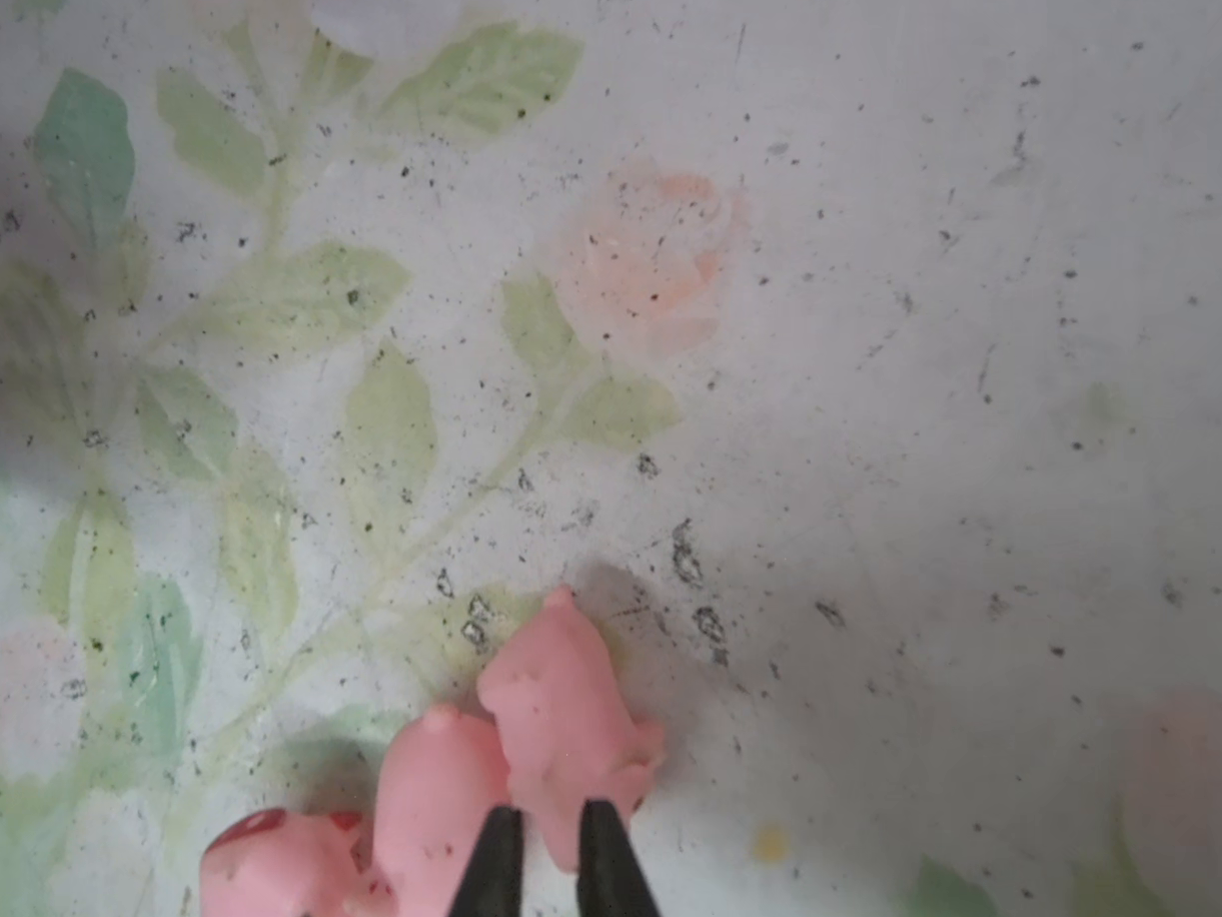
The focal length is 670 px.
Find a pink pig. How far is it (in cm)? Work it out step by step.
Position in the image: (576, 744)
Edge pixels: (509, 767), (619, 694)
Apparent span = √((619 − 509)² + (767 − 694)²) = 132 px
Real span ≈ 2.5 cm
Depth = focal length × real span / apparent span = 670 × 2.5 / 132 = 12.7 cm
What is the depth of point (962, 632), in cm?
14.7
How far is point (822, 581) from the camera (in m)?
0.15
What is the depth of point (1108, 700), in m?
0.14
